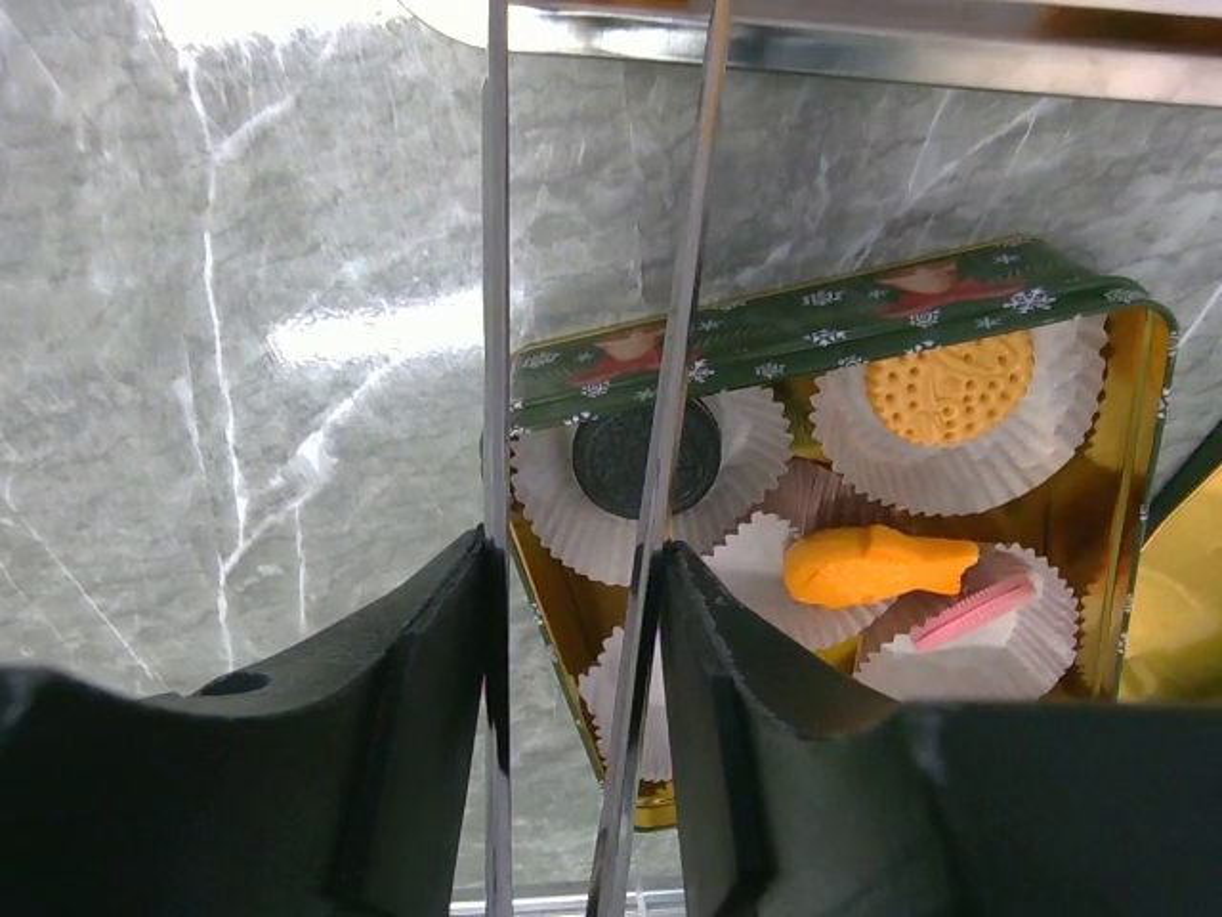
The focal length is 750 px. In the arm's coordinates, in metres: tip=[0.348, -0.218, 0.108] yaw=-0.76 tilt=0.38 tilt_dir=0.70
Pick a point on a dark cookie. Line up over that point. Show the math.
Dark cookie: at (608, 447)
Where the gripper would land: (580, 372)
Offset right in the picture ≈ 0.008 m
Offset up in the picture ≈ -0.017 m
Picture right, in the arm's axes = (cos(yaw), sin(yaw)) = (cos(-0.76), sin(-0.76)) = (0.725, -0.689)
Picture up, in the arm's axes = (-sin(yaw), cos(yaw)) = (0.689, 0.725)
Move = offset right × picture right + offset up × picture up = 0.008 × (0.725, -0.689) + (-0.017) × (0.689, 0.725) = (-0.006, -0.018) m
New position = tip + move = (0.348, -0.218) + (-0.006, -0.018) = (0.342, -0.236) m
Length of the move = √((-0.006)² + (-0.018)²) = 0.019 m
Lined up before moving (within 0.02 m)? 0.019 < 0.02, so yes
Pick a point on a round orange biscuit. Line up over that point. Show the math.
Round orange biscuit: at (940, 396)
Where the gripper would land: (580, 372)
Offset right in the picture ≈ 0.106 m
Offset up in the picture ≈ 0.000 m
Picture right, in the arm's axes = (cos(yaw), sin(yaw)) = (cos(-0.76), sin(-0.76)) = (0.725, -0.689)
Picture up, in the arm's axes = (-sin(yaw), cos(yaw)) = (0.689, 0.725)
Move = offset right × picture right + offset up × picture up = 0.106 × (0.725, -0.689) + 0.000 × (0.689, 0.725) = (0.077, -0.073) m
New position = tip + move = (0.348, -0.218) + (0.077, -0.073) = (0.425, -0.291) m
Length of the move = √(0.077² + (-0.073)²) = 0.106 m
Lined up before moving (within 0.02 m)? 0.106 ≥ 0.02, so no
